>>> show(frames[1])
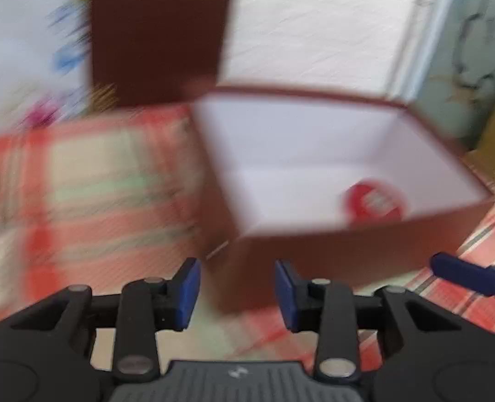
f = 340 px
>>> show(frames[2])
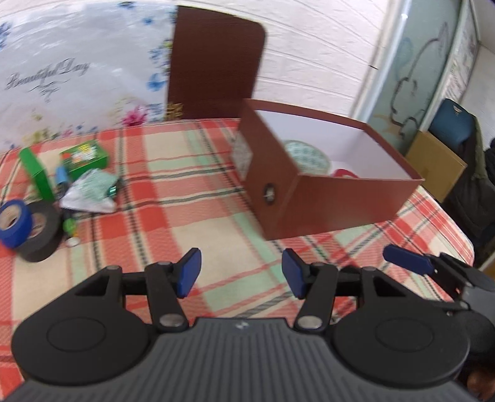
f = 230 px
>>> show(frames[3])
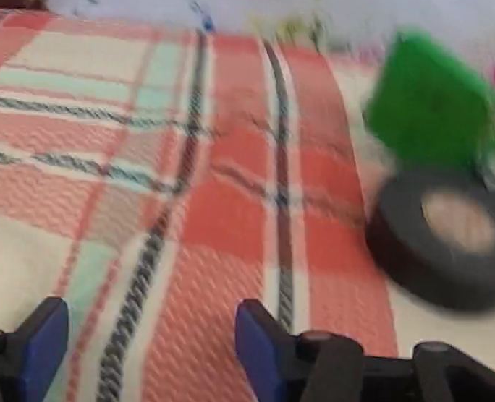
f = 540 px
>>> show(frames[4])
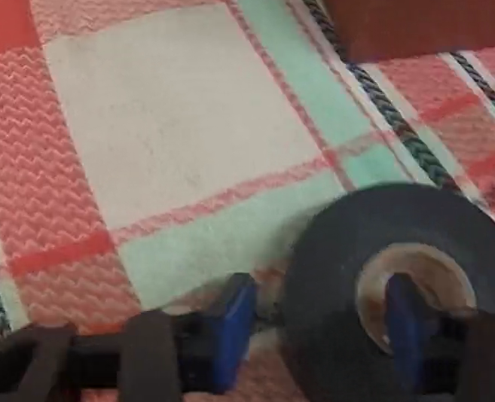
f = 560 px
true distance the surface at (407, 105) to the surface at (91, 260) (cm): 13
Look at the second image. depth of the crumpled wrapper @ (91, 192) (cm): 22
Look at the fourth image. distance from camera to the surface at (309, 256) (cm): 15
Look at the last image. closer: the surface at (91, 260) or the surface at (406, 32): surface at (91, 260)
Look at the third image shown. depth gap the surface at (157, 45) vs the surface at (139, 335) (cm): 19
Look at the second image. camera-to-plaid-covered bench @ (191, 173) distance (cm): 34
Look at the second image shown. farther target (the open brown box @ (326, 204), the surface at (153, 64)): surface at (153, 64)
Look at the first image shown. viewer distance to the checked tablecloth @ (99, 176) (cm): 33
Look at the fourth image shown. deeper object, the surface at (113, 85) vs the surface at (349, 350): surface at (113, 85)
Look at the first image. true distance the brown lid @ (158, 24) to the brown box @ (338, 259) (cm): 36
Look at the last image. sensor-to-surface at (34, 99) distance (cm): 18
